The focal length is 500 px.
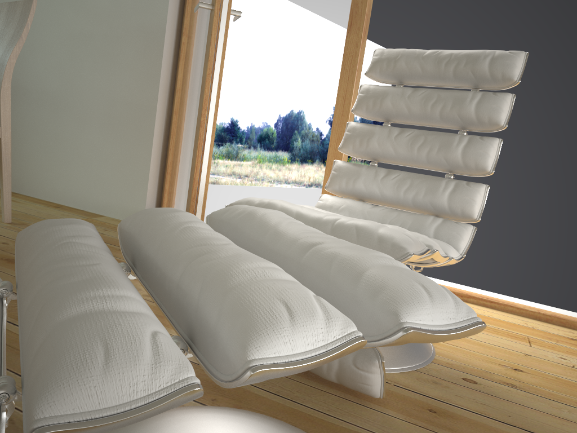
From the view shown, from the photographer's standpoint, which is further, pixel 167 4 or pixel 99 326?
pixel 167 4

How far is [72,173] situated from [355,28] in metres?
1.79

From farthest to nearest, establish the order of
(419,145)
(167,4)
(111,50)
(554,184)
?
(111,50) > (167,4) > (554,184) > (419,145)

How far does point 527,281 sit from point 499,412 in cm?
100

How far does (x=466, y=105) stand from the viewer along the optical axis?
1641mm

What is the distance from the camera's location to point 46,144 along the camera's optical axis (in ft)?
9.76

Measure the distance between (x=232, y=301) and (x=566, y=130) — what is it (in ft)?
6.25

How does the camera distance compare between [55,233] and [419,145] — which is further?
[419,145]

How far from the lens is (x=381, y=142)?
1.76 metres

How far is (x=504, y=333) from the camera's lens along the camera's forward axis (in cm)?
178

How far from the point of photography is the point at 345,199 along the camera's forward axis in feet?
5.71

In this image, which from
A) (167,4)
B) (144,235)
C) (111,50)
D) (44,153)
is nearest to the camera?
(144,235)

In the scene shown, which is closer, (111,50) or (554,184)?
(554,184)

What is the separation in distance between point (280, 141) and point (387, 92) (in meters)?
20.8

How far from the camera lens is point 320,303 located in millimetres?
481

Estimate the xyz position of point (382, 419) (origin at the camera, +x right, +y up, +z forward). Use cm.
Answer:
(20, -47, 108)

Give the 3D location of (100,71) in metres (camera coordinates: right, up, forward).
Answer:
(-1.05, 0.72, 2.77)

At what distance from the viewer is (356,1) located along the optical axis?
2.27 metres

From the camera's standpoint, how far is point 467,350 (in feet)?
5.13

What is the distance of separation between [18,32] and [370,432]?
220cm

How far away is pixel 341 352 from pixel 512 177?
1.83 metres

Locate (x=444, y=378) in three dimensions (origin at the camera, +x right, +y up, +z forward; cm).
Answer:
(42, -47, 133)

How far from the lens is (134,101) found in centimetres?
268
